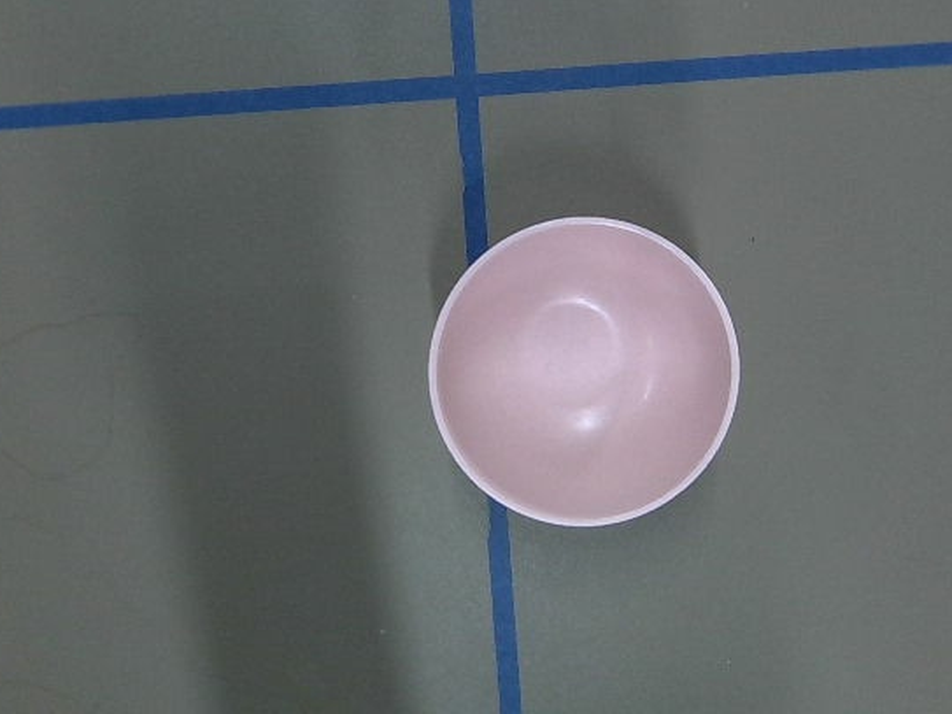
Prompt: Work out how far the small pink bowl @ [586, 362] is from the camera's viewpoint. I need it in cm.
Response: That's 36.8 cm.

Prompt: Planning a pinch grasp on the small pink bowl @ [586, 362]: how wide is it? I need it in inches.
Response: Close to 4.8 in.

